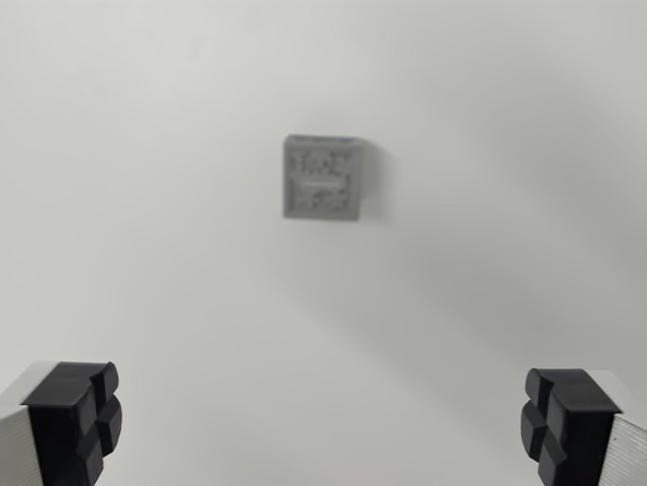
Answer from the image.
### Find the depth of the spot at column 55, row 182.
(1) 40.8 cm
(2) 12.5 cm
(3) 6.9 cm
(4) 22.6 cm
1

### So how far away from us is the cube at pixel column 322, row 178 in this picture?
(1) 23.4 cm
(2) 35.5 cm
2

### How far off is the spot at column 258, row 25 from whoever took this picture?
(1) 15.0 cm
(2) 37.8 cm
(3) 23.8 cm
2

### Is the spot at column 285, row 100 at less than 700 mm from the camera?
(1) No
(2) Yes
2

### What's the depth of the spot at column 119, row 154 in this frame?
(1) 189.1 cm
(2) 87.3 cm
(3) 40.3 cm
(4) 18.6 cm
3

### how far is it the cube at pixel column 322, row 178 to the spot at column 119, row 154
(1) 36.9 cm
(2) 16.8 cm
2

